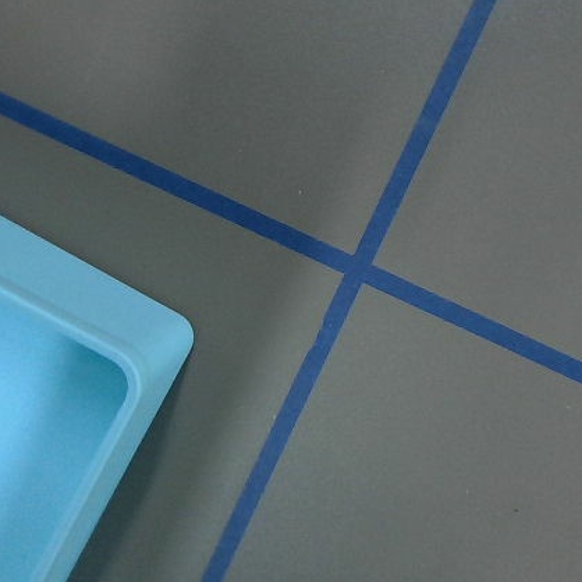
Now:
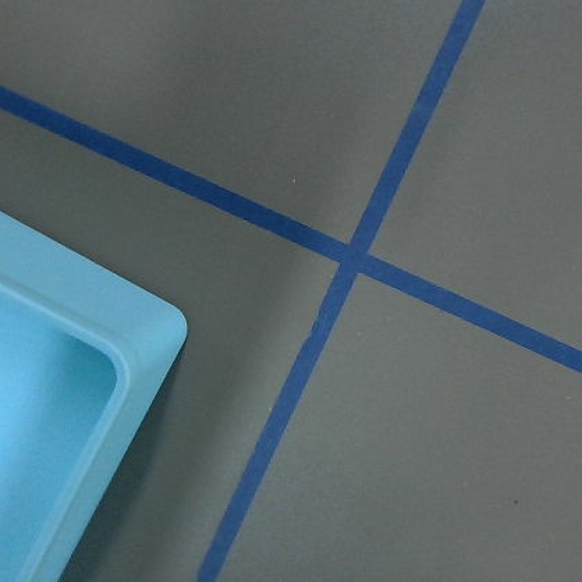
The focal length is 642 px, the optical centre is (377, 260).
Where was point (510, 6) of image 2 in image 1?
[512, 23]
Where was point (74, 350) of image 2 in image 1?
[82, 359]
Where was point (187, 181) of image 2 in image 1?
[194, 192]
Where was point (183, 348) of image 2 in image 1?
[189, 357]
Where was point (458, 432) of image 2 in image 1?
[460, 441]
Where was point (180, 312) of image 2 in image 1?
[187, 322]
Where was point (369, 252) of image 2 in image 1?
[373, 263]
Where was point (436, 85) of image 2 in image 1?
[440, 100]
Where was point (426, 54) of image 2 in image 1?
[430, 70]
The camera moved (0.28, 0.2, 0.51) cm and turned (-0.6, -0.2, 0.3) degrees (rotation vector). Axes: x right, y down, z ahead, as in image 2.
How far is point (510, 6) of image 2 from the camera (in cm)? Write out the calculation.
In image 1: (512, 23)
Lens distortion: small
With the camera's turn undone = (512, 23) rotated by (0.6, 0.2, -0.3) degrees = (514, 14)
Parallax in y = 14 - 6 = 8 px, too small to triangulate
Depth ≈ 31.0 cm
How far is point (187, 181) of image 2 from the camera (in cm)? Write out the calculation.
In image 1: (194, 192)
Lens distortion: small
With the camera's turn undone = (194, 192) rotated by (0.6, 0.2, -0.3) degrees = (196, 186)
Parallax in x = 196 - 187 = 9 px, too small to triangulate
Depth ≈ 31.7 cm
